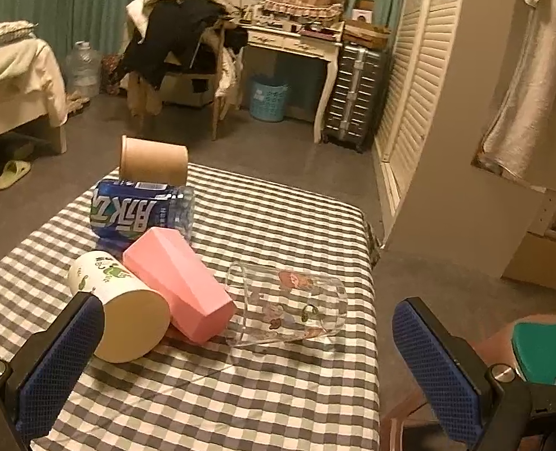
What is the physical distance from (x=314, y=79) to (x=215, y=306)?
2473 millimetres

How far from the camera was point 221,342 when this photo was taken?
0.286 meters

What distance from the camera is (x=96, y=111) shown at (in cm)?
211.4

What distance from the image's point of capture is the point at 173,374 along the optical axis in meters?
0.249

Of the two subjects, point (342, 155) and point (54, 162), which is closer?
point (54, 162)

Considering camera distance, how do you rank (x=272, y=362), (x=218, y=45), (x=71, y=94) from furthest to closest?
1. (x=71, y=94)
2. (x=218, y=45)
3. (x=272, y=362)

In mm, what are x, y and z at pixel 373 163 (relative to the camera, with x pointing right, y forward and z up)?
(640, 2225, 403)

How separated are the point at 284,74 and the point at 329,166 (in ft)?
3.161

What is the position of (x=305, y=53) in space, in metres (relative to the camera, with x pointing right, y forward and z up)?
(0.195, 2.050, 1.105)

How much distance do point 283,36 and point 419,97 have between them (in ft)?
3.444

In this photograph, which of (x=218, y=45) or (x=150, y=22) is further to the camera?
(x=218, y=45)

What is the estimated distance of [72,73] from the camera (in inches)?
85.27

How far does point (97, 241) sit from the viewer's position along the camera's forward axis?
0.356m

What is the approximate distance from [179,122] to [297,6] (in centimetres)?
118.5

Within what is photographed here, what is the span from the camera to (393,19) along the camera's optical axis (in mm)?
2150

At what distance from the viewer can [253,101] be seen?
2.489 metres

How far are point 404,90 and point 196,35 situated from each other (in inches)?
44.78

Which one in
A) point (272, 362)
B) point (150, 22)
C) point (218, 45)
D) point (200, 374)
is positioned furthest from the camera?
point (218, 45)

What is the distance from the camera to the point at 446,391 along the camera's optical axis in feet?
0.255

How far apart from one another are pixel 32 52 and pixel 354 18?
2097 mm

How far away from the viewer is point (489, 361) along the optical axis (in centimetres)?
42.9

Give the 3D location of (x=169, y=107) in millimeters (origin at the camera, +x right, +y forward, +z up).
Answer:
(-794, 2360, 863)

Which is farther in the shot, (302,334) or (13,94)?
(13,94)
